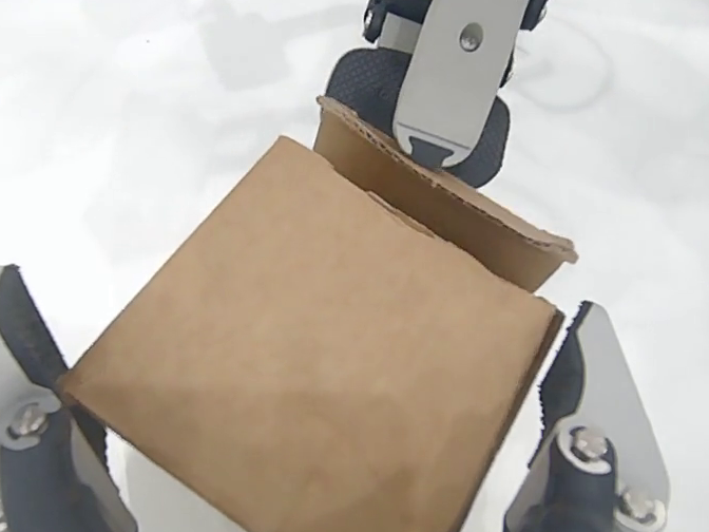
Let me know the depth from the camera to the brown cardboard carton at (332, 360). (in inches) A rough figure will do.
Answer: 4in
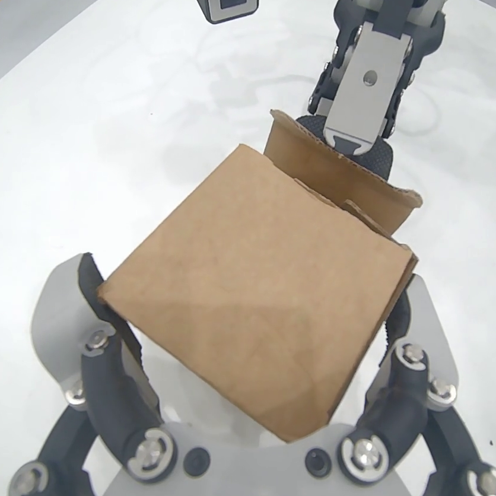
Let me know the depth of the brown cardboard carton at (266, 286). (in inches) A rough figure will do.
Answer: 4in
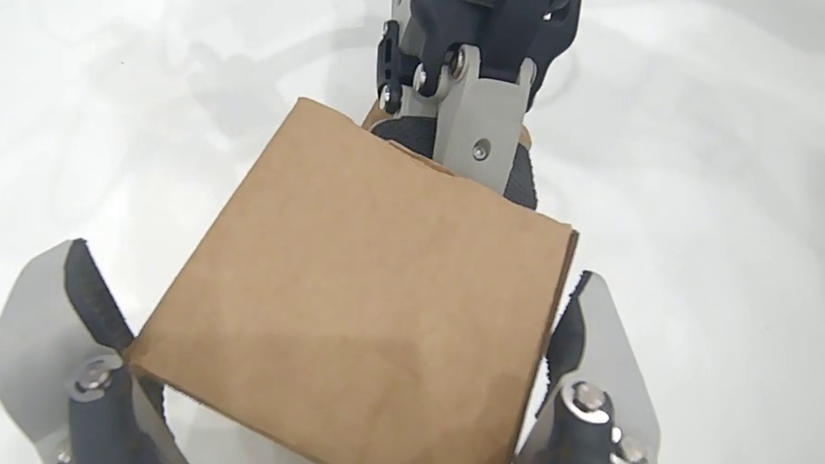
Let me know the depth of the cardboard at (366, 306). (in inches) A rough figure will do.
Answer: 4in
